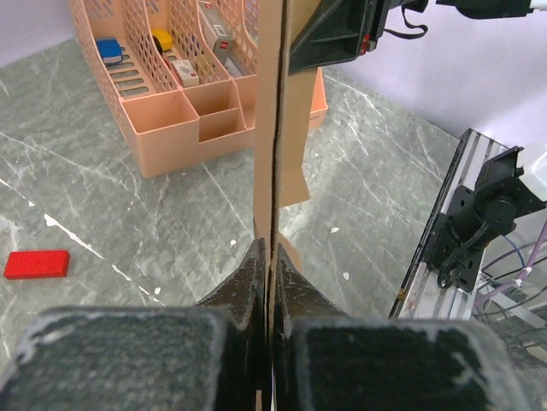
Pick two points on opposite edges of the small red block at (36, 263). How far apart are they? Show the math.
Actual size ≈ 3.1 cm
Endpoints: (36, 250), (37, 277)
Size in pixels = √((37 − 36)² + (277 − 250)²) = 27 px
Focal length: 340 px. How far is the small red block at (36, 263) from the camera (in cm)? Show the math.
Depth = focal length × actual size / size in pixels = 340 × 3.1 / 27 = 39.0 cm
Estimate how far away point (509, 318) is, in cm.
65.4
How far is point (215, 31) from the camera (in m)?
0.587
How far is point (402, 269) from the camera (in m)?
0.479
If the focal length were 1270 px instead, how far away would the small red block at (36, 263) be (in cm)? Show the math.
Depth = focal length × actual size / size in pixels = 1270 × 3.1 / 27 = 145.8 cm
